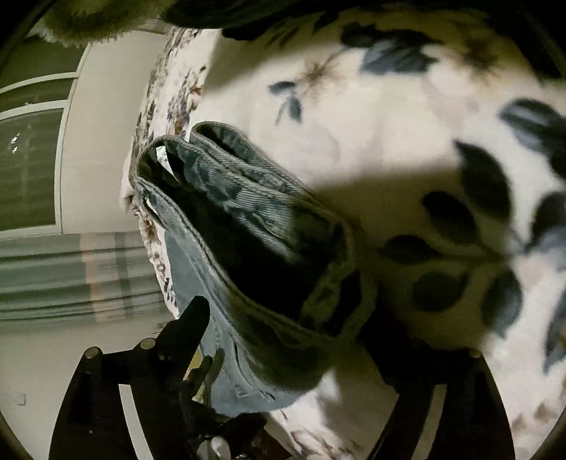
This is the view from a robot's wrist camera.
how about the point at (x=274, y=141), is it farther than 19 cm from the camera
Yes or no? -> no
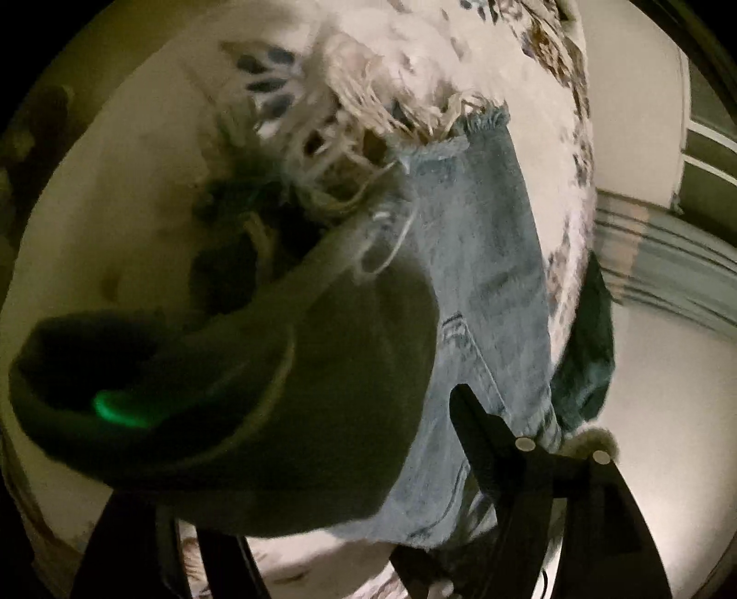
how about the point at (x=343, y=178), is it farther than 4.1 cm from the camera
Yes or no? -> yes
